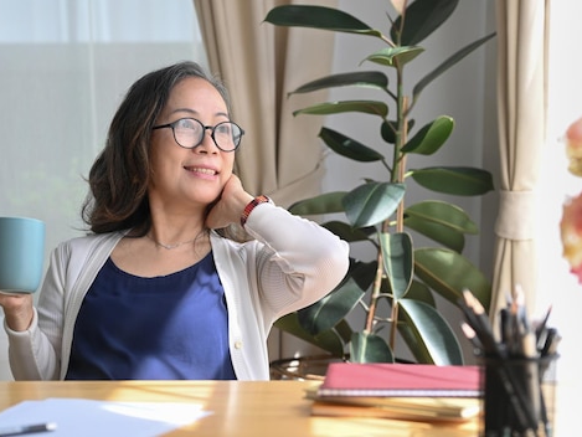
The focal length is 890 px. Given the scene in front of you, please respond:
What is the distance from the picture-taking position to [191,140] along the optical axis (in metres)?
1.83

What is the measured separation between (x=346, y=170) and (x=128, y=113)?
54.2 inches

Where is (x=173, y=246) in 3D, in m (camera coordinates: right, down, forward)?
(-0.25, 0.06, 1.88)

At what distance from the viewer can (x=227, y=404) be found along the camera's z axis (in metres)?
1.22

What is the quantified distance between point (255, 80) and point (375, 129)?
47cm

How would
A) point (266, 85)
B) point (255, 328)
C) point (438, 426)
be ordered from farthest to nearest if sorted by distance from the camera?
point (266, 85) → point (255, 328) → point (438, 426)

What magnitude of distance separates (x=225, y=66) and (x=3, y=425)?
2.07 m

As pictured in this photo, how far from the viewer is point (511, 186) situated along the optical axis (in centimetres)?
264

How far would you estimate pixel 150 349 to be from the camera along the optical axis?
173 centimetres

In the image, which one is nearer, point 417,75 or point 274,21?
point 274,21

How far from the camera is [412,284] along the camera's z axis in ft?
9.20

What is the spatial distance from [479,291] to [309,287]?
1.09 meters

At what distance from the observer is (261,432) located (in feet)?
3.54

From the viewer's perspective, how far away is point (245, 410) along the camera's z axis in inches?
46.8

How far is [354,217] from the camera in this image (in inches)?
92.2

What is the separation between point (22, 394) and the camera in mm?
1314

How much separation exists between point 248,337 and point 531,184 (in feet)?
4.00

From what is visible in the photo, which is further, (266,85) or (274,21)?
(266,85)

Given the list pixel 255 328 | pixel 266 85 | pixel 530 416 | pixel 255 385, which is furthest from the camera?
pixel 266 85

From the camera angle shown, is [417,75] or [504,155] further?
[417,75]

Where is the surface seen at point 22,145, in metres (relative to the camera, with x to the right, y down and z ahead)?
(-0.98, -0.27, 3.30)

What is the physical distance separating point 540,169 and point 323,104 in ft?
2.21

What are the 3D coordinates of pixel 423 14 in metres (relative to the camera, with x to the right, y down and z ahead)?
(0.39, -0.60, 2.60)
